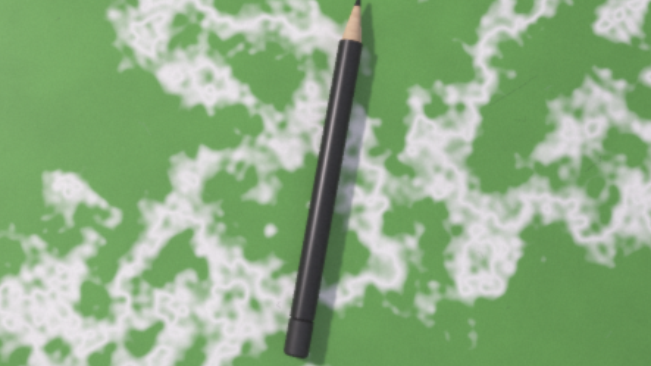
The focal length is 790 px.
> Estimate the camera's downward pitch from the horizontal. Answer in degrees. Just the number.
82
